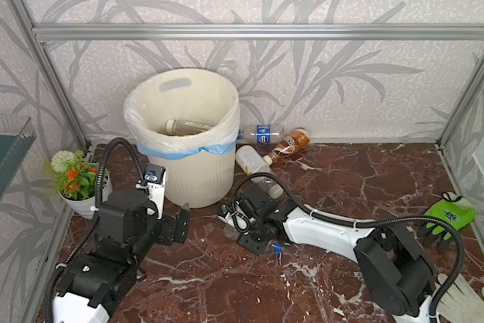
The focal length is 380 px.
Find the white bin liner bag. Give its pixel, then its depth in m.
(170, 114), 1.075 m
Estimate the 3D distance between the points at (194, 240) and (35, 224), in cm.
42.6
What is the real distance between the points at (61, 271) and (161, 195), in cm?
19.7
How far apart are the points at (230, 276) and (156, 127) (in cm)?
45.3
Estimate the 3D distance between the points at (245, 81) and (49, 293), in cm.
80.3
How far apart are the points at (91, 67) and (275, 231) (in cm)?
73.1
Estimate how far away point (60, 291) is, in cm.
49.4
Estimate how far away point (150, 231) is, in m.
0.63
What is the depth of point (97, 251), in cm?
55.6
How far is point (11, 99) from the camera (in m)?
0.92
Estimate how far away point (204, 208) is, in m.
1.07
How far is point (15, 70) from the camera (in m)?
0.94
